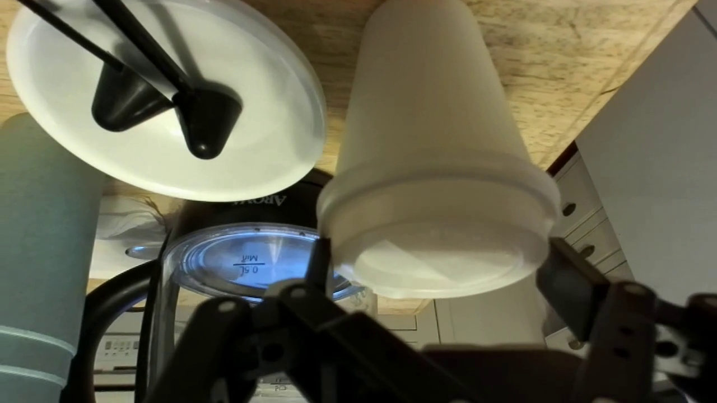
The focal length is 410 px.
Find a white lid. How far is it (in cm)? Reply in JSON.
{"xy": [443, 218], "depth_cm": 12.1}
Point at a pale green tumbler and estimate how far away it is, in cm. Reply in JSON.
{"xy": [45, 240], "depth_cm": 21.5}
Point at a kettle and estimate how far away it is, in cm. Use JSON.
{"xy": [251, 262], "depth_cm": 29.7}
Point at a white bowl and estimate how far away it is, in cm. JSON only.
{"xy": [269, 129], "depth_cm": 24.7}
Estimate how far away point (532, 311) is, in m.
1.341
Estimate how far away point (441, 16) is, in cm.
18.3
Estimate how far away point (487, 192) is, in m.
0.122
